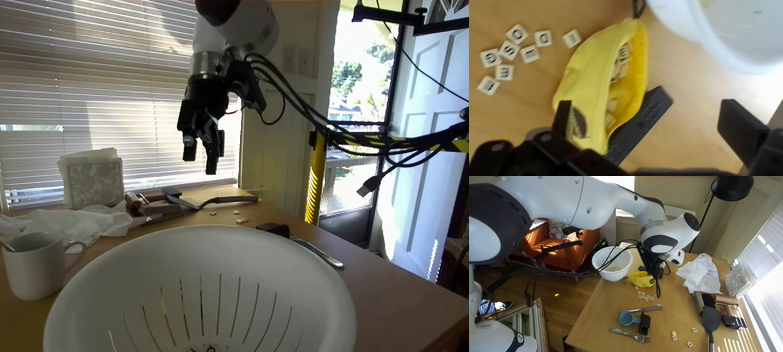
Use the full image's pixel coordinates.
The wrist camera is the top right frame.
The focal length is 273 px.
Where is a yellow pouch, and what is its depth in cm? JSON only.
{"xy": [586, 80], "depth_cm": 34.4}
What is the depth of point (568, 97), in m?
0.34
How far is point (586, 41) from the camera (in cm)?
35.6
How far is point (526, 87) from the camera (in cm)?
34.5
